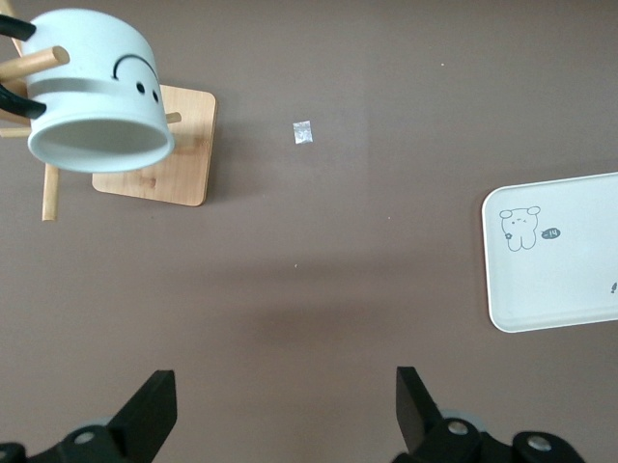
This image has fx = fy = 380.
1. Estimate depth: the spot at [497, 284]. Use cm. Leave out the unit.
55.5
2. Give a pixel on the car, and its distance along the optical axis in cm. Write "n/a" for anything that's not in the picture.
n/a
